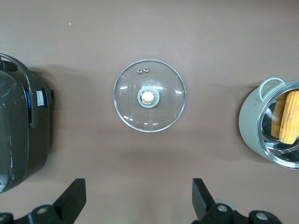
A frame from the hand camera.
fingertip offset to the lid seen at <149, 96>: Right 0.2 inches; up 3.2 inches; forward 16.3 inches
the pot seen at <254, 132> along-axis offset from fingertips: 13.0 inches
fingertip-to-pot seen at <254, 132> lateral offset: Right 11.6 inches
